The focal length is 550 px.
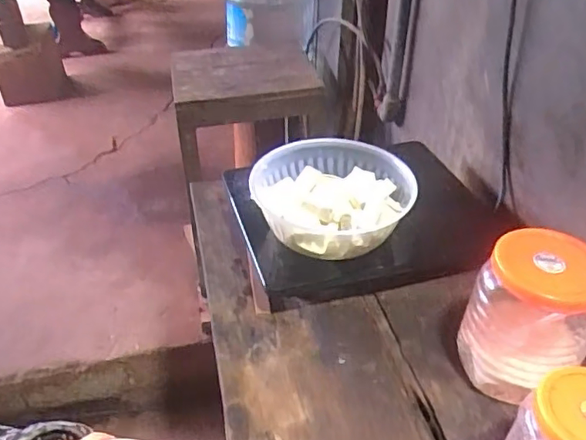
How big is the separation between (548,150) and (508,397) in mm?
324

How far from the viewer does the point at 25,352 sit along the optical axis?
1.556 m

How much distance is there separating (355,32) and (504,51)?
1.644 feet

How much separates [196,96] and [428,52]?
566 mm

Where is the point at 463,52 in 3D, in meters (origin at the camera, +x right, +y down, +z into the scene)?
(0.263, -0.259, 0.865)

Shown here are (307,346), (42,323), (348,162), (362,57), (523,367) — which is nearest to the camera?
(523,367)

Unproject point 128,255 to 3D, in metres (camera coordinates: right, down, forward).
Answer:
(-0.567, 0.123, 1.876)

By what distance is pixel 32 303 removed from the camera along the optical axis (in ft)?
5.442

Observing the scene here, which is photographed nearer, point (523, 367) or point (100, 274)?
point (523, 367)

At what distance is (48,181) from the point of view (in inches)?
91.44

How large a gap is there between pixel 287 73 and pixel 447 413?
984 millimetres

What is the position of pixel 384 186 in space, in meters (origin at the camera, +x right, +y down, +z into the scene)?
(0.116, -0.043, 0.708)

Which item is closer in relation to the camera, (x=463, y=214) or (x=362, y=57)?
(x=463, y=214)

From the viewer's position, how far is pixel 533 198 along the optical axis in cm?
76.2

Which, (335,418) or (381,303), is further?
(381,303)

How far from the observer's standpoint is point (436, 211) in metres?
0.858

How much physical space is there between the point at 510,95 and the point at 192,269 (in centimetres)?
113.1

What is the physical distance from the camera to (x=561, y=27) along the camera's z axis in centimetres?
66.1

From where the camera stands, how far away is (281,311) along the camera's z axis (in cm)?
72.3

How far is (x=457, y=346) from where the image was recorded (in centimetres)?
65.0

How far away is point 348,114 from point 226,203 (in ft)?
1.555

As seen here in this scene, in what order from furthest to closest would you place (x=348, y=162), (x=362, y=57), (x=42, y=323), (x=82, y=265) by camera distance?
(x=82, y=265), (x=42, y=323), (x=362, y=57), (x=348, y=162)

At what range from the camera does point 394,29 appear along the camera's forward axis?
1.091m
